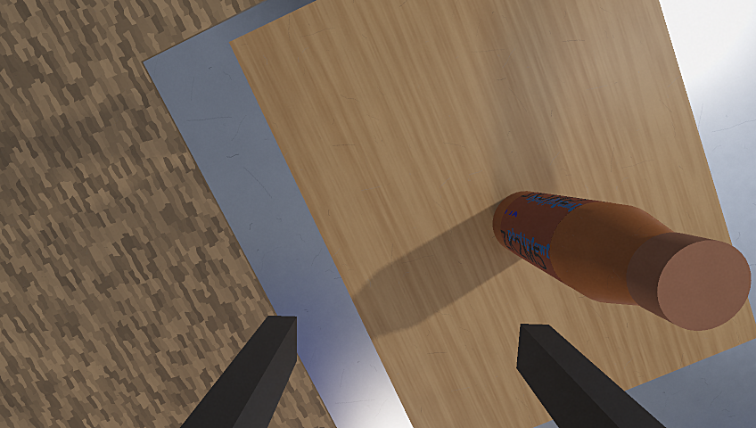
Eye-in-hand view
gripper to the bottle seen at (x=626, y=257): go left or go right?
Looks like right.
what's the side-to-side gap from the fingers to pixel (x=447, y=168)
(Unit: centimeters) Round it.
Should be 4 centimeters right.
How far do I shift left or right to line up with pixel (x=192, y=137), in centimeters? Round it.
Something like 13 centimeters left.
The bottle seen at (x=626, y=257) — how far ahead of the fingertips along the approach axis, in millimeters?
Looks like 26 millimeters.
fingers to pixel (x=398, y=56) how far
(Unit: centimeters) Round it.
Approximately 18 centimeters.
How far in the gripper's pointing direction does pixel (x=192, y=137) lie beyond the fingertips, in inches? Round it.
I'd say 5 inches.
